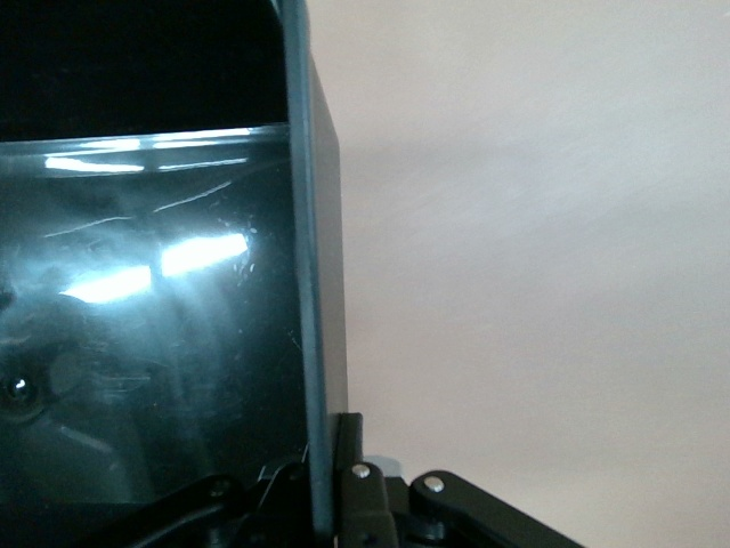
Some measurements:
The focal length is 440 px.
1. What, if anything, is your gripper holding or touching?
The gripper appears to have the side wall of a dark, glossy container between its fingers.
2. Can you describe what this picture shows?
A black gripper at the bottom of the view is at the side wall of a dark, glossy container with bright light reflections, next to a plain pale surface.
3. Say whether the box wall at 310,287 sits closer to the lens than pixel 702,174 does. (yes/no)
Yes.
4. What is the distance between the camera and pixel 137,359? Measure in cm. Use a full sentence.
The scene depth at pixel 137,359 is 24.0cm.
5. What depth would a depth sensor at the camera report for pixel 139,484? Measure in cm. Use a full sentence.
The distance between the camera and pixel 139,484 comes out to 24.6cm.
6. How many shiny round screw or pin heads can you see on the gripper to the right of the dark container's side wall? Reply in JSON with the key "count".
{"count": 2}
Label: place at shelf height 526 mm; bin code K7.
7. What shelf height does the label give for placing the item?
526 mm
